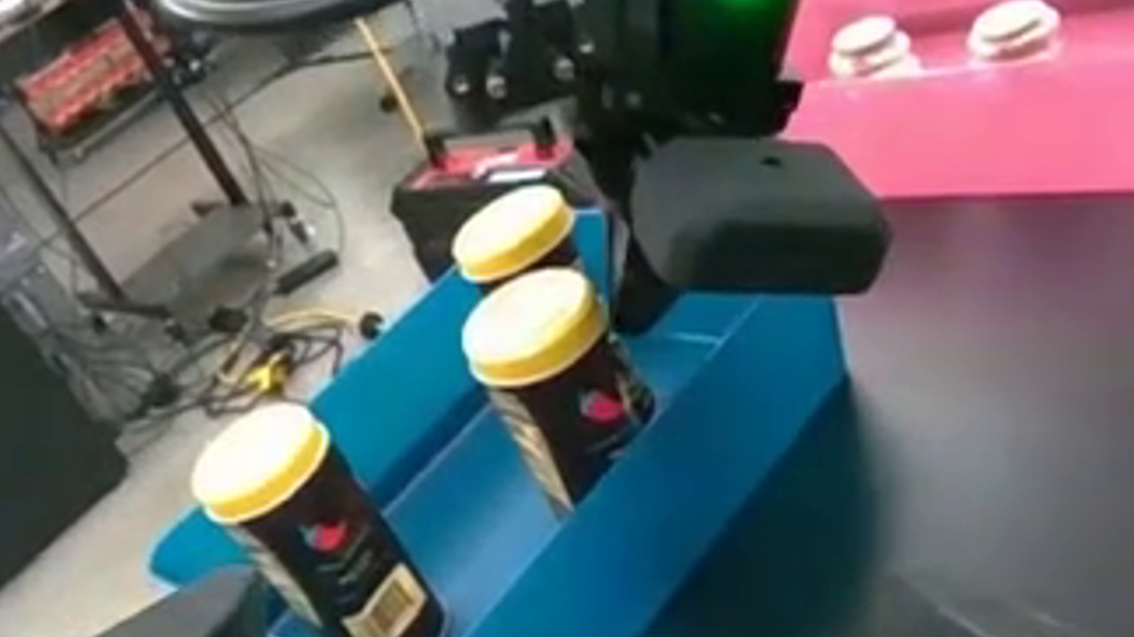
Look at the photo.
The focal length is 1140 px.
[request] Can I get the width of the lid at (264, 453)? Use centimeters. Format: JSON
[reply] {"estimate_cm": 5.0}
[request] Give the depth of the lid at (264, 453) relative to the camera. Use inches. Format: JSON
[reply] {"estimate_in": 15.6}
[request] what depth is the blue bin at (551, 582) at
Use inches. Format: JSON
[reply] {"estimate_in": 14.1}
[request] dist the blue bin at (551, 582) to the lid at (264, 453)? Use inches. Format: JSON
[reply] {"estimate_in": 4.4}
